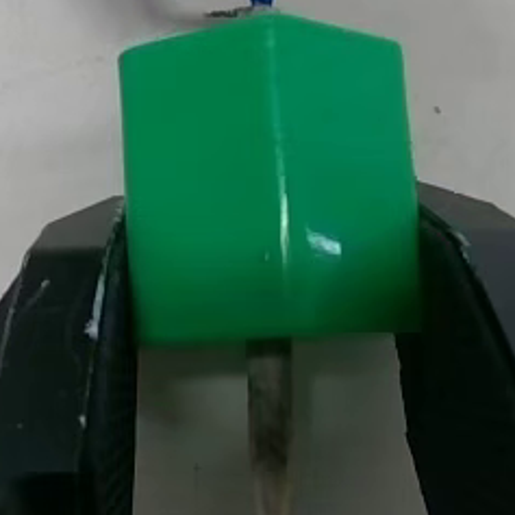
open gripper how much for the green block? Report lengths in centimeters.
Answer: 2.8cm
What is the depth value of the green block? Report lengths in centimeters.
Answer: 7.7cm
